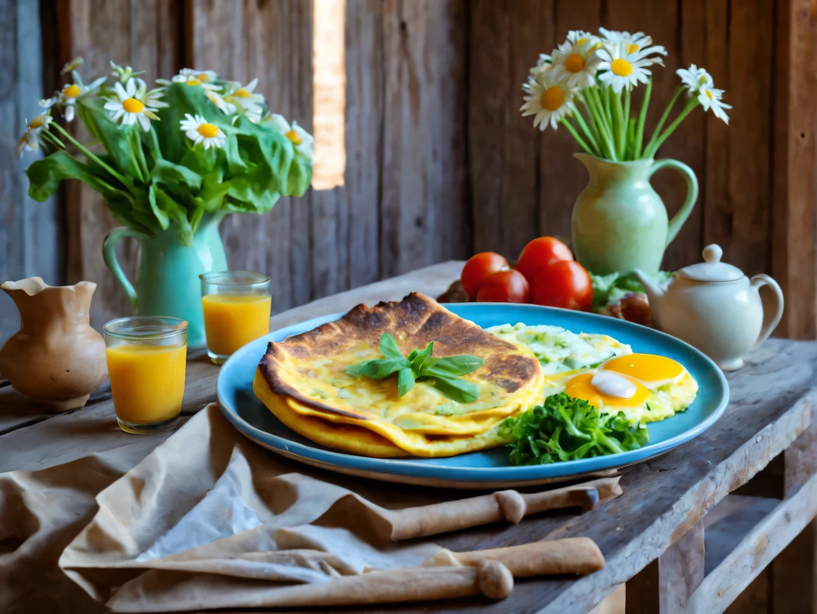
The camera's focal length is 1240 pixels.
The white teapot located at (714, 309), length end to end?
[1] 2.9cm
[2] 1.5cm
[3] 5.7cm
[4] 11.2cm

4

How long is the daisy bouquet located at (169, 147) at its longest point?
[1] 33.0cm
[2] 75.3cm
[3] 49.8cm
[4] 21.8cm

4

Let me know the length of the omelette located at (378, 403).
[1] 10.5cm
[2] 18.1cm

2

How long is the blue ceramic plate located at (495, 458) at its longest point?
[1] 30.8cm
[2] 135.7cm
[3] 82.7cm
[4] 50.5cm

1

